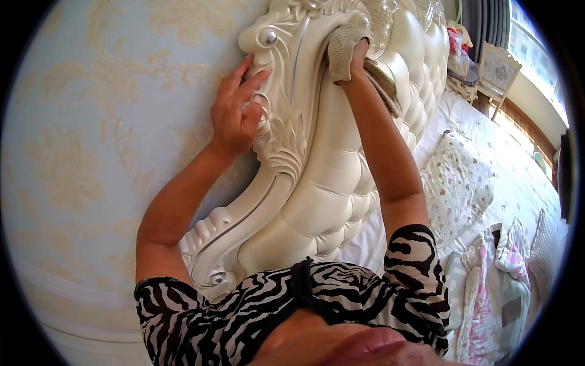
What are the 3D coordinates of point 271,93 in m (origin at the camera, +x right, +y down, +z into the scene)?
(-0.023, -0.133, 0.279)

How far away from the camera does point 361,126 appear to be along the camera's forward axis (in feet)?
0.936

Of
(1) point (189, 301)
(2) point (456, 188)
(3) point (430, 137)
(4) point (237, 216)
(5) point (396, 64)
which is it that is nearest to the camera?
(1) point (189, 301)

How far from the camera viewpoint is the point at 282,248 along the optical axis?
0.446m

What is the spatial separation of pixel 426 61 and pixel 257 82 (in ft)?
2.333

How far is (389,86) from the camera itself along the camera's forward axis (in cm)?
31.5

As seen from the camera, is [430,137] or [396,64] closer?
[396,64]

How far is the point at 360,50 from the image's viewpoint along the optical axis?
235 mm

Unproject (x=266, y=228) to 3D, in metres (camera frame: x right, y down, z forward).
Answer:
(-0.048, 0.119, 0.429)

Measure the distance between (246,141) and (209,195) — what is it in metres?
0.205

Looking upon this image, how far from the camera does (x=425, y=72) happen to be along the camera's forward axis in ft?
1.668

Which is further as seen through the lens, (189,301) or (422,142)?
(422,142)

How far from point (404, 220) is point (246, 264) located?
38.9cm

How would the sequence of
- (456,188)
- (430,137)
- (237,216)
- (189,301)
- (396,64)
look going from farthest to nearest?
(430,137), (456,188), (396,64), (237,216), (189,301)

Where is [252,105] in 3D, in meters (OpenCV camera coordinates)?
(-0.047, -0.098, 0.242)

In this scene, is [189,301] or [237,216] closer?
[189,301]

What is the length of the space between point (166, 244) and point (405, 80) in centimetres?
73.9

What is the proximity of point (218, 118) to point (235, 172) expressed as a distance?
0.602ft

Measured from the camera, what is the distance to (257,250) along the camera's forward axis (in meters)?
0.436

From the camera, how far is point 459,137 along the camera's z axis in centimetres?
74.0

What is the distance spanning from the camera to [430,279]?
0.151m

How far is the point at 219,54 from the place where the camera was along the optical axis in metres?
0.241

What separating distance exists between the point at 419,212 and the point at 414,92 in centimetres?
50.6
